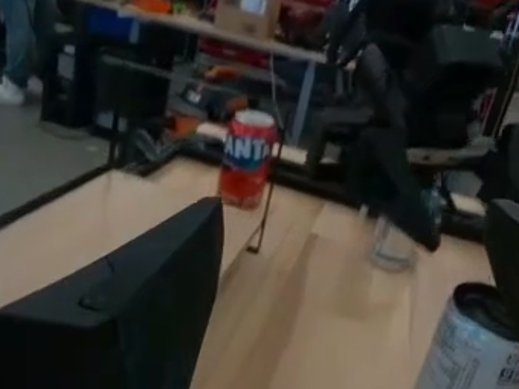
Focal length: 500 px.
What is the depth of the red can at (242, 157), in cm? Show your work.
Actual size ≈ 5.9 cm
Edges: (225, 154), (268, 163)
Apparent size = √((268 − 225)² + (163 − 154)²) = 44 px
Depth = focal length × actual size ÷ apparent size = 500 × 5.9 ÷ 44 = 67.0 cm
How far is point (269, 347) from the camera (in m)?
0.44
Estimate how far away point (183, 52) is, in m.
3.38
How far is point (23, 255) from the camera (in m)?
0.41
